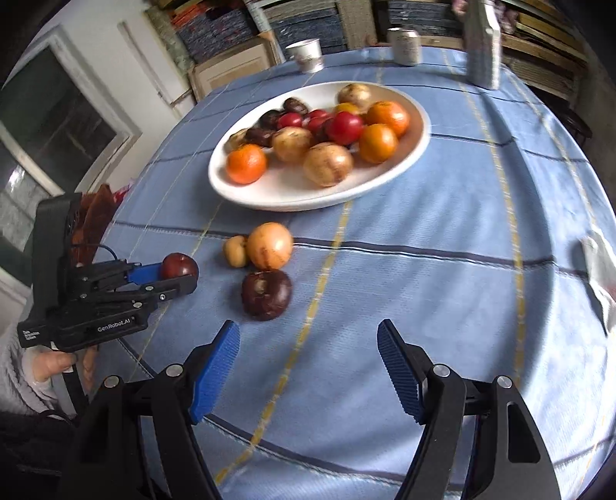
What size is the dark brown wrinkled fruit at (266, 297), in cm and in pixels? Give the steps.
Real size: about 3.8 cm
Opposite edges: (266, 270), (266, 320)
Size in pixels = 320 - 270 = 50 px
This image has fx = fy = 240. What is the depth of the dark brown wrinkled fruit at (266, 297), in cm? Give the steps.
Depth = focal length * real size / size in pixels = 240 * 3.8 / 50 = 18.2 cm
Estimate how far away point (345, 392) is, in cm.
13.8
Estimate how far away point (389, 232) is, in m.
0.185
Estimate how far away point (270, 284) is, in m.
0.174
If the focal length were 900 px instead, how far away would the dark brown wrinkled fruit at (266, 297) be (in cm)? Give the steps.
Depth = focal length * real size / size in pixels = 900 * 3.8 / 50 = 68.4 cm
